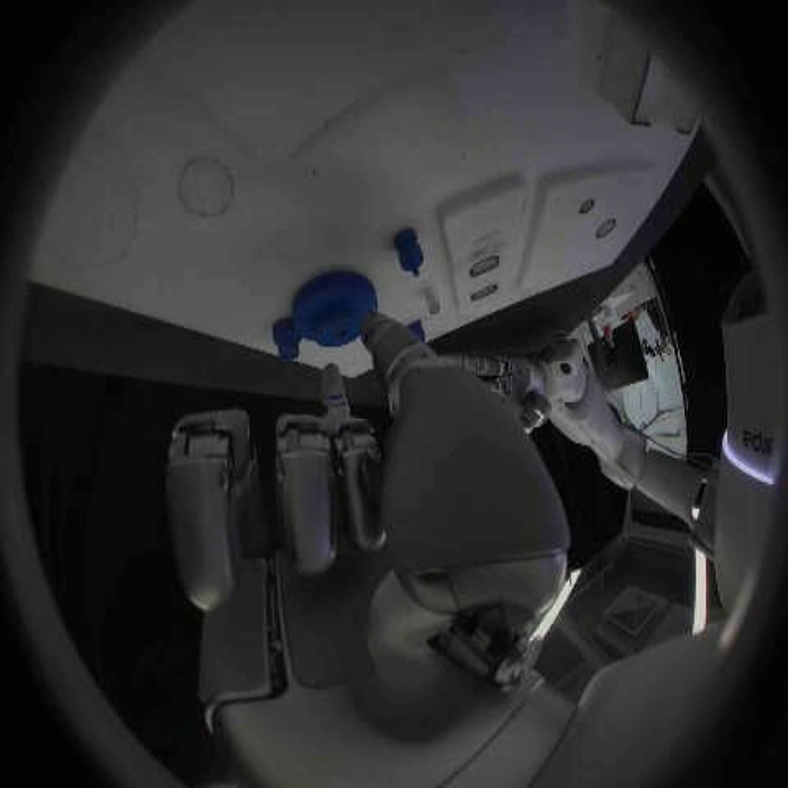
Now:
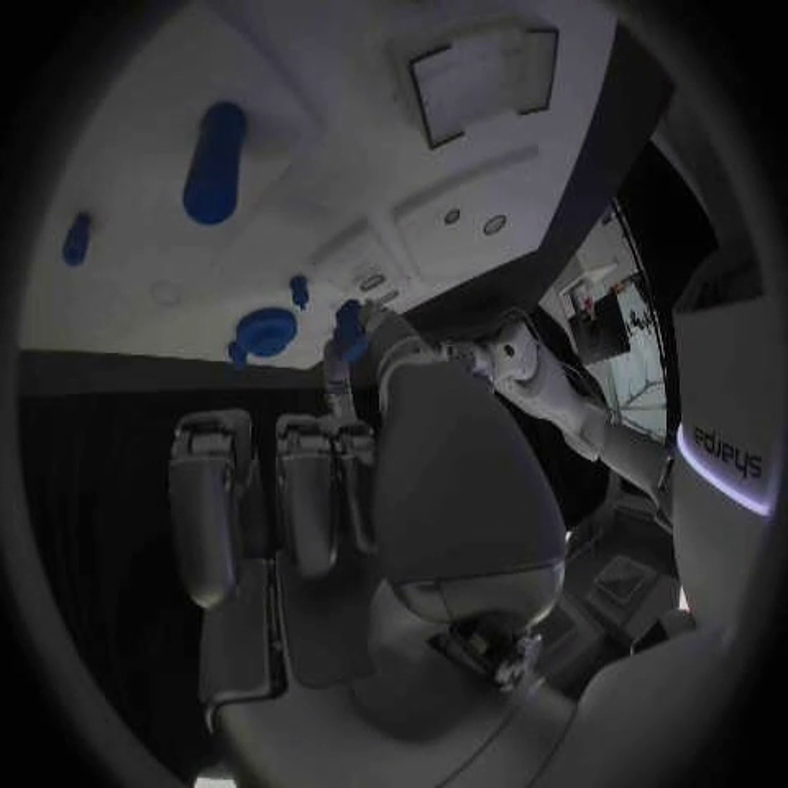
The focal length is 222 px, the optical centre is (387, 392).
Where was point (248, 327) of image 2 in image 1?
[312, 298]
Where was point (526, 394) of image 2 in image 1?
[573, 417]
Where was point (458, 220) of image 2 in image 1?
[589, 212]
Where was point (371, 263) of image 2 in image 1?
[499, 236]
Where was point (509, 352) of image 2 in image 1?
[565, 370]
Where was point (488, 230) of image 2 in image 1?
[600, 233]
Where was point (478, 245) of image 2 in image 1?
[585, 247]
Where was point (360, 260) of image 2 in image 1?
[493, 228]
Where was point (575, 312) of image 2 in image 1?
[593, 339]
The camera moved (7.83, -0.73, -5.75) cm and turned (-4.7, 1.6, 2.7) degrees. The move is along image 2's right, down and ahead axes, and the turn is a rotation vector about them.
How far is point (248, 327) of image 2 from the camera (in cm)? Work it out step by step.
In image 1: (312, 298)
Lens distortion: too large to triangulate
Depth ≈ 17.5 cm
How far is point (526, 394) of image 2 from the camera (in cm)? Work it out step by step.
In image 1: (573, 417)
Lens distortion: too large to triangulate
Depth ≈ 42.3 cm
